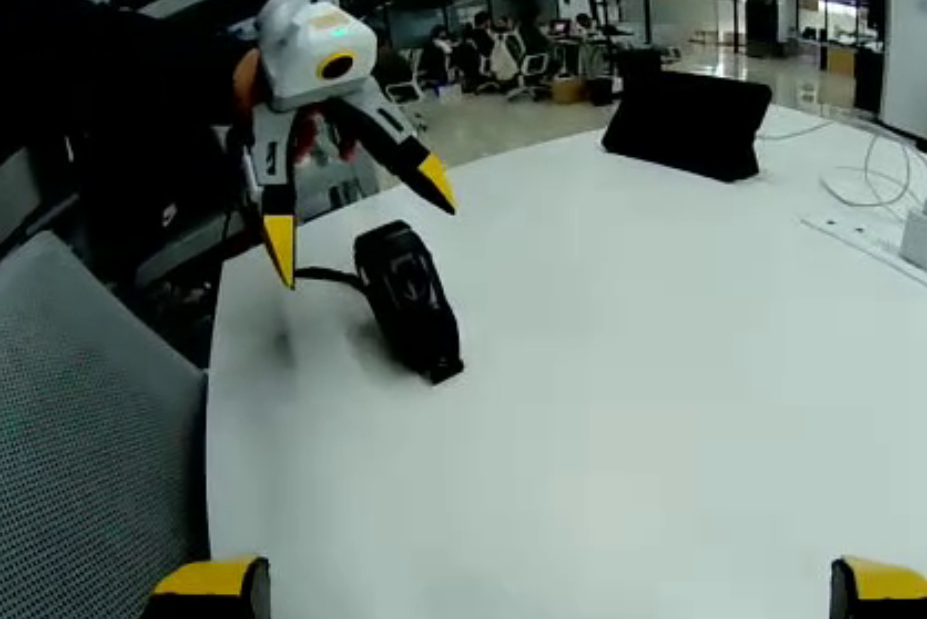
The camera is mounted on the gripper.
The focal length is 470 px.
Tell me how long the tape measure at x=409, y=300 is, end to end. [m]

0.109 m

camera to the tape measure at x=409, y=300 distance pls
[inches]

11.2 in

